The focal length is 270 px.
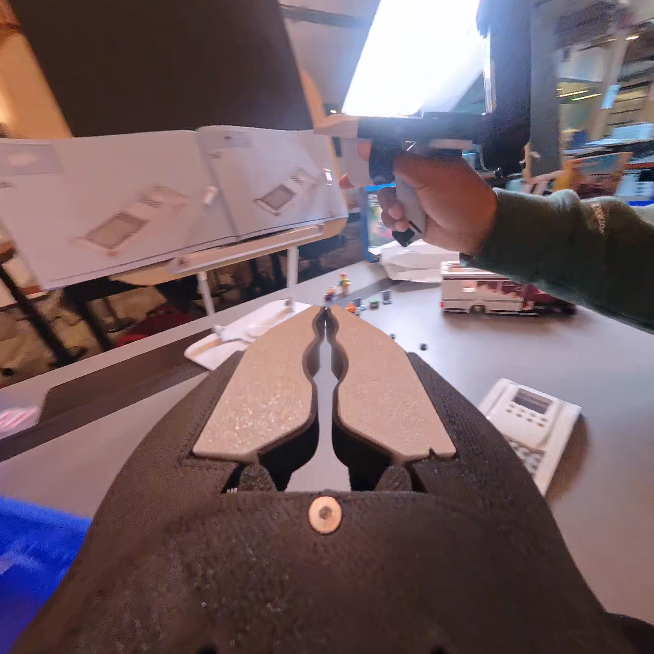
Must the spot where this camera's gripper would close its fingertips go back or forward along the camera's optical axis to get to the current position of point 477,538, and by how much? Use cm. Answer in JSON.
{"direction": "back", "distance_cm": 9.7}

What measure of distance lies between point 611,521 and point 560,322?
0.285 m

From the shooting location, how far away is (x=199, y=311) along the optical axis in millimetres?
2259

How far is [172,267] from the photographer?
1.021 feet

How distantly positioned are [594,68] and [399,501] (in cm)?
803.1

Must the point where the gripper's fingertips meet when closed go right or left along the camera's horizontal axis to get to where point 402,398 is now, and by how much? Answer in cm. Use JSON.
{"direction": "right", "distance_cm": 2.2}

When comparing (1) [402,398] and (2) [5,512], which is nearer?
(1) [402,398]

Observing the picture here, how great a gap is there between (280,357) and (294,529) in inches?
2.08

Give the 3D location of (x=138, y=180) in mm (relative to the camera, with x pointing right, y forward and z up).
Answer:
(-194, 282, 151)

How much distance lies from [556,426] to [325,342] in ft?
0.911

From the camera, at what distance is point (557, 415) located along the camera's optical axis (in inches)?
9.69

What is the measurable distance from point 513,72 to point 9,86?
1.357ft

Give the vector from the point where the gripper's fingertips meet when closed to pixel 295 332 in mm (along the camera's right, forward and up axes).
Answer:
(-12, -39, -11)

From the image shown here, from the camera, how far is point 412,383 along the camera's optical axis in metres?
0.084

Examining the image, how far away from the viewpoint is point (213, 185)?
1.047 ft

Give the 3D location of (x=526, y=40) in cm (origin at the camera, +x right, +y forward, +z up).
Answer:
(13.7, 18.8, 19.6)

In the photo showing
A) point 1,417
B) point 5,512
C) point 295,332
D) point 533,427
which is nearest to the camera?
point 295,332

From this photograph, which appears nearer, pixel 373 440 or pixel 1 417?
pixel 373 440

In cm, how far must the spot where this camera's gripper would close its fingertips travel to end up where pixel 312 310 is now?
2.5

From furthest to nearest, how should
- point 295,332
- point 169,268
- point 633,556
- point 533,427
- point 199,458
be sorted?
point 169,268
point 533,427
point 633,556
point 295,332
point 199,458

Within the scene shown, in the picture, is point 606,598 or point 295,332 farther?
point 606,598

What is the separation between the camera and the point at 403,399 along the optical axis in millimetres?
78

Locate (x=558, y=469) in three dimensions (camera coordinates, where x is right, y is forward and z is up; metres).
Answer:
(0.182, 0.216, -0.112)

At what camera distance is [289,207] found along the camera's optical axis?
1.220 feet

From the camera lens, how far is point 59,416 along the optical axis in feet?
1.133

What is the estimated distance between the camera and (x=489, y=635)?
0.123 feet

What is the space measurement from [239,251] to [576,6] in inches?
302.74
